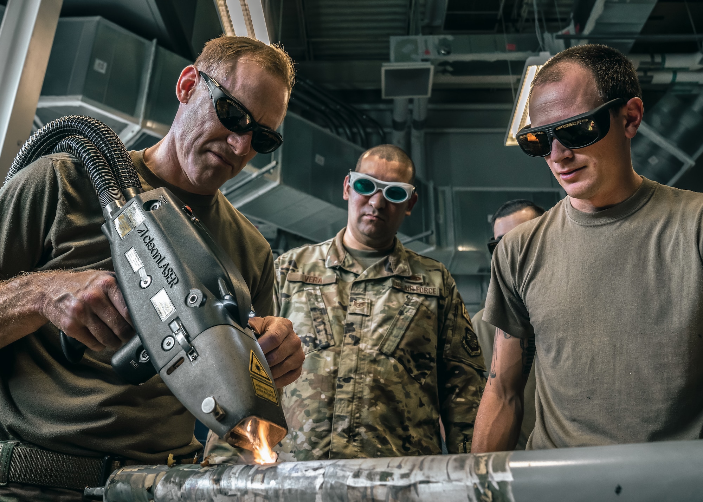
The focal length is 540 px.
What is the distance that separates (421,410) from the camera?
83.2 inches

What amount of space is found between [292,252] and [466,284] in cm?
524

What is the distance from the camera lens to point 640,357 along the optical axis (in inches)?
48.6

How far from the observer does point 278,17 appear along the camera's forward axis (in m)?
5.72

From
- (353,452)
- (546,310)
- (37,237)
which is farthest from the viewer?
(353,452)

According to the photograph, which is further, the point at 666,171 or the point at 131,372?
the point at 666,171

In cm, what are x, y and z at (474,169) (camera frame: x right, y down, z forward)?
(163, -107, 715)

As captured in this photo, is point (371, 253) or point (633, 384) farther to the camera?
point (371, 253)

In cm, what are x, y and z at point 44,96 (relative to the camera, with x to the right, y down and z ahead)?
(-208, -104, 366)

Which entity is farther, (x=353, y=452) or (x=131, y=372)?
(x=353, y=452)

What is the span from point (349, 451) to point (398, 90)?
402 cm

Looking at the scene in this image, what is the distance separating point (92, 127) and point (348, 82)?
6125 millimetres

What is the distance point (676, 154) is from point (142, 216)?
5747 mm

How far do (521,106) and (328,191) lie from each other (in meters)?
2.09

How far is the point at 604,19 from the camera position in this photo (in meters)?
4.72

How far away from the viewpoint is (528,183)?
705 cm

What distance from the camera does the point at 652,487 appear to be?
18.8 inches

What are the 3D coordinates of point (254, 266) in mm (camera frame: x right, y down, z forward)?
(-260, 41, 1445)

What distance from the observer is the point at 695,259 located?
121cm

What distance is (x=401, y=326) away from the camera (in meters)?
2.21

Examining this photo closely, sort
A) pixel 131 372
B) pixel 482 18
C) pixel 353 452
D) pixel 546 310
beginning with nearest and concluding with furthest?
pixel 131 372
pixel 546 310
pixel 353 452
pixel 482 18

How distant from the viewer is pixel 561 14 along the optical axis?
6.39 m

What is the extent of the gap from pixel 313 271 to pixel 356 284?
21cm
